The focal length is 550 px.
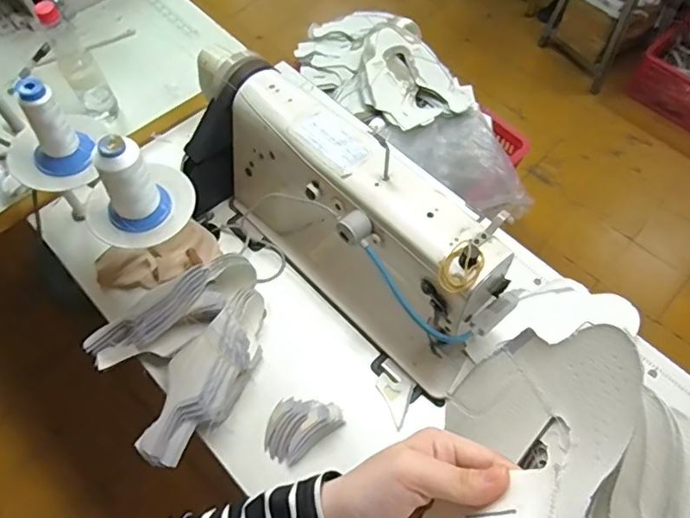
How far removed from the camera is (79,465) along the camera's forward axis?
160.4 centimetres

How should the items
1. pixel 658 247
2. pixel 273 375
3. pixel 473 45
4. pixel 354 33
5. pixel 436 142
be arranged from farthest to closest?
pixel 473 45 > pixel 658 247 > pixel 354 33 > pixel 436 142 > pixel 273 375

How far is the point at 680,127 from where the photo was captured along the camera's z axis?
1.777 m

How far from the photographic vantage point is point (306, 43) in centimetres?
129.9

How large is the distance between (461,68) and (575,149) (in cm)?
53.4

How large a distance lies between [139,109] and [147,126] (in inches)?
1.41

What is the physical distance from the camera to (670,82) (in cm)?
174.5

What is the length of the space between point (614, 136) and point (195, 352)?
150.4 centimetres

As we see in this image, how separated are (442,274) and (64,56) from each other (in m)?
0.815

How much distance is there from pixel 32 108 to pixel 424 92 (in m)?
0.771

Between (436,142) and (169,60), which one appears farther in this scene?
(436,142)

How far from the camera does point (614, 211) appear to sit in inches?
65.65

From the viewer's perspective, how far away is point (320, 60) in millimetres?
1264

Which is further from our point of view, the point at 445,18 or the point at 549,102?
the point at 445,18

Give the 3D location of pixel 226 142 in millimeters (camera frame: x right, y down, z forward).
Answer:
(-171, -169, 803)

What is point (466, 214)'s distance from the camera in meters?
0.632

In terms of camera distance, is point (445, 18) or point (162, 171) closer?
point (162, 171)

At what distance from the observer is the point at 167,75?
978 mm

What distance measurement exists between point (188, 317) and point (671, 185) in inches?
63.58

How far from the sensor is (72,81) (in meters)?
0.867

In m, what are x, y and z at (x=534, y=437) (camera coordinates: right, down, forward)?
(0.107, 0.101, 0.307)

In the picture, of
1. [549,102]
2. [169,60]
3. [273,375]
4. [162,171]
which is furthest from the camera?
[549,102]

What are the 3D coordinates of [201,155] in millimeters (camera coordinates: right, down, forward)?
(-208, -150, 805)
